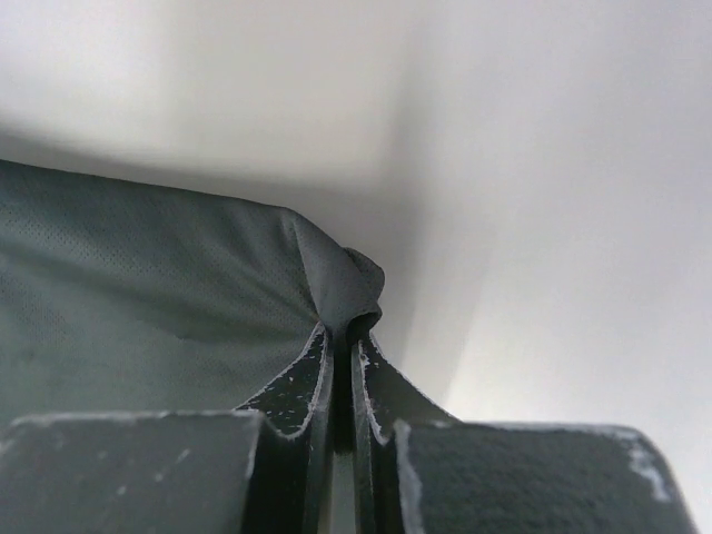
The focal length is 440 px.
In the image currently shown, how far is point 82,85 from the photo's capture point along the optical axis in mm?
159

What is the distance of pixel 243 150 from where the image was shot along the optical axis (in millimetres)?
162

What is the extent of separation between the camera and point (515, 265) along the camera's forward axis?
16.8 centimetres

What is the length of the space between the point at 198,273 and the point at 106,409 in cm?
8.6

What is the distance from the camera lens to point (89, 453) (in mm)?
32

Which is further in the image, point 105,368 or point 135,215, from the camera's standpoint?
point 105,368

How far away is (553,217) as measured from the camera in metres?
0.16

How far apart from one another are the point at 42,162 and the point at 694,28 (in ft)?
0.78

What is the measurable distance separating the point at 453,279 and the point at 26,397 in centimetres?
19.4

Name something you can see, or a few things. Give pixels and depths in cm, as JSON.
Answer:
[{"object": "black cloth", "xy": [146, 289], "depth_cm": 16.9}]

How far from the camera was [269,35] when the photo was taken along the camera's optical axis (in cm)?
14.8

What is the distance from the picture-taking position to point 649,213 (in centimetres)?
15.7

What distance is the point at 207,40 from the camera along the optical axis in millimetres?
151

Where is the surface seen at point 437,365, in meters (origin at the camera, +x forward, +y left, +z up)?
(0.185, -0.035, -0.040)

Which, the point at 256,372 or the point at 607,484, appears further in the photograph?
the point at 256,372

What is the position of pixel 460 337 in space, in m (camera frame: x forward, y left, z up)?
(0.180, -0.043, -0.028)

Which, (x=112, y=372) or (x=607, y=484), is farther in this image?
(x=112, y=372)

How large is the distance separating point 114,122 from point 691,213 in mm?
216
